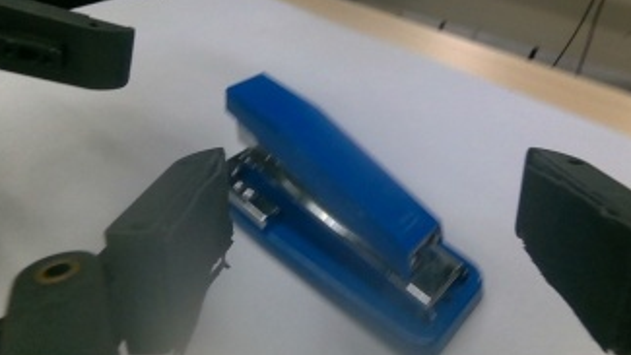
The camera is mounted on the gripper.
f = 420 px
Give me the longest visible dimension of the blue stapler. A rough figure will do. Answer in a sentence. The physical length of the blue stapler comes to roughly 0.12 m.
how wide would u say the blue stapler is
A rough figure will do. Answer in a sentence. The true width of the blue stapler is 0.06 m.
